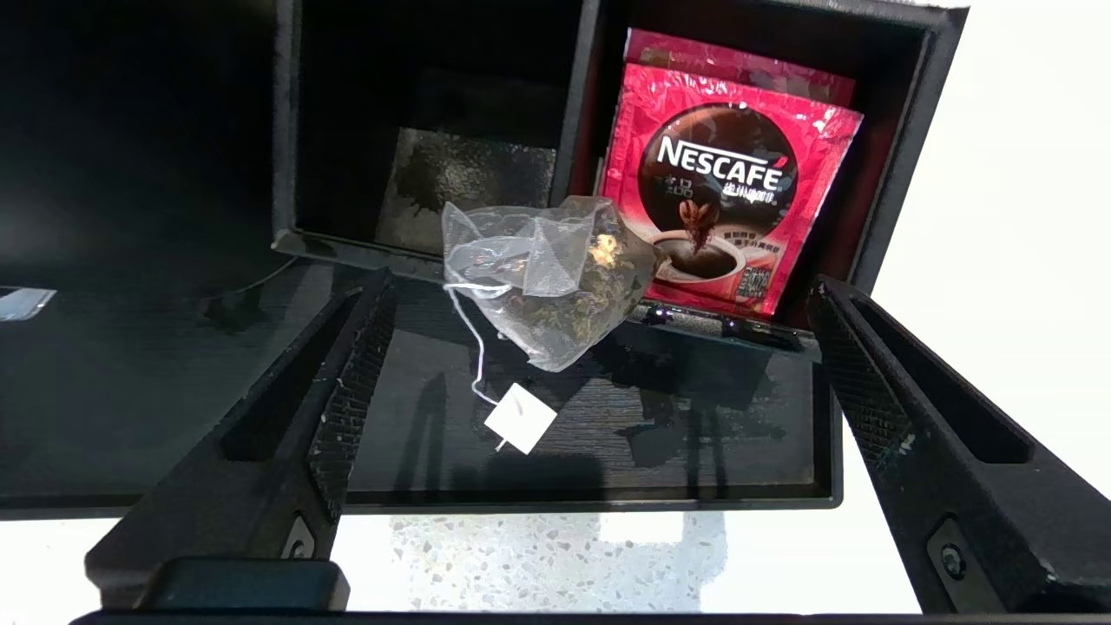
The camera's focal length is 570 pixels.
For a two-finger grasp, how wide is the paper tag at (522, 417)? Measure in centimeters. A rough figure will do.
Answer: Best guess: 2 cm.
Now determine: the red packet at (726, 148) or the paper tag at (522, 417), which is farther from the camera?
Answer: Looks like the paper tag.
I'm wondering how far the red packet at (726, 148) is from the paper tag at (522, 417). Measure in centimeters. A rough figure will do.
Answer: approx 12 cm
